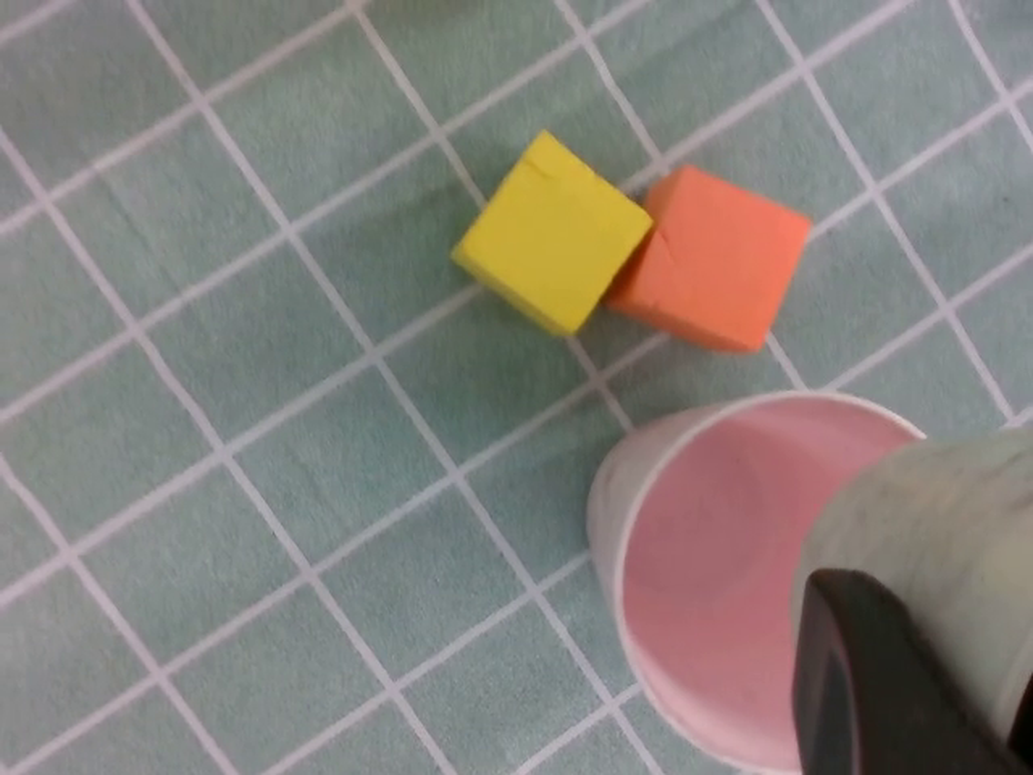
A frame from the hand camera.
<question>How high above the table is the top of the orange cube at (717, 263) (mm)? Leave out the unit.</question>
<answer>40</answer>
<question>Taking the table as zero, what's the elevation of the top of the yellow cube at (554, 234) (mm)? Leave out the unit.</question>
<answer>39</answer>
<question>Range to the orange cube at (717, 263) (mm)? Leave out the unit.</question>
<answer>252</answer>
